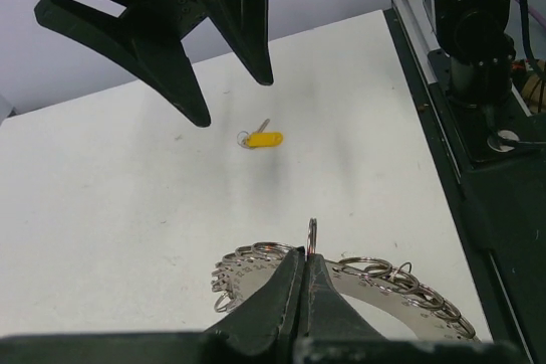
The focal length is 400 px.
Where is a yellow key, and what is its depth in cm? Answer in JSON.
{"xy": [257, 140], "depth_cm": 49.8}
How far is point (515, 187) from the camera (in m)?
0.372
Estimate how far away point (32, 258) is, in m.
0.481
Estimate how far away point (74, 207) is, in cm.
51.7
